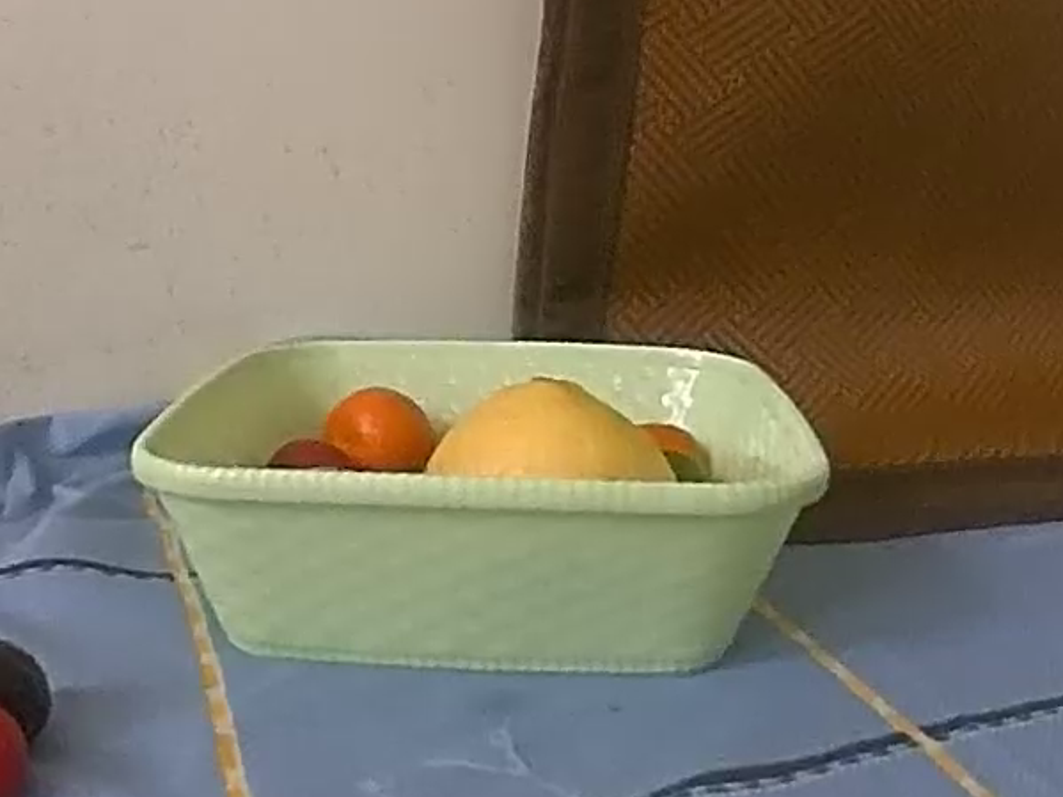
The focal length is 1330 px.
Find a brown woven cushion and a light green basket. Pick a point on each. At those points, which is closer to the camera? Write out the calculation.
Brown woven cushion: at (858, 132), depth ≈ 51.9 cm
Light green basket: at (314, 565), depth ≈ 31.0 cm
Comparison: 31.0 < 51.9
Answer: light green basket
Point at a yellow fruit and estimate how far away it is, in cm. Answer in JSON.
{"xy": [542, 428], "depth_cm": 31.6}
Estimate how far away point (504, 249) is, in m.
0.512
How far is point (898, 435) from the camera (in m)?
0.522
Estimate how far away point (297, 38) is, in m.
0.452
